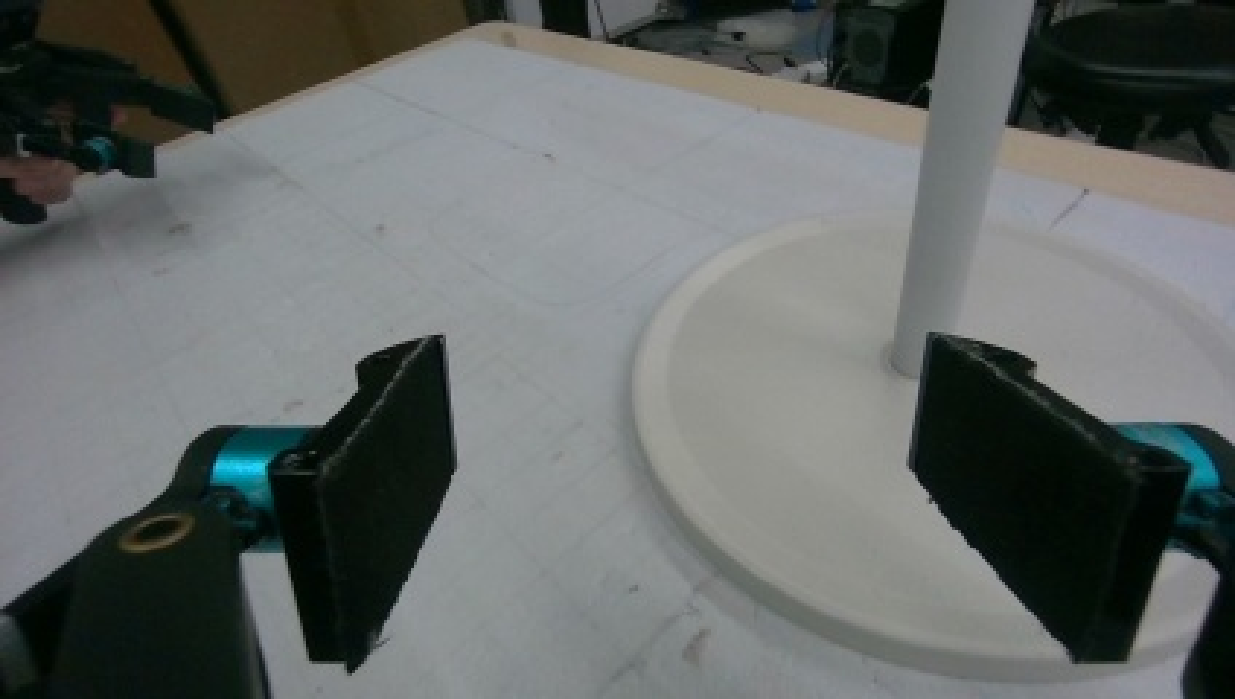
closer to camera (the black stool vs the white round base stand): The white round base stand.
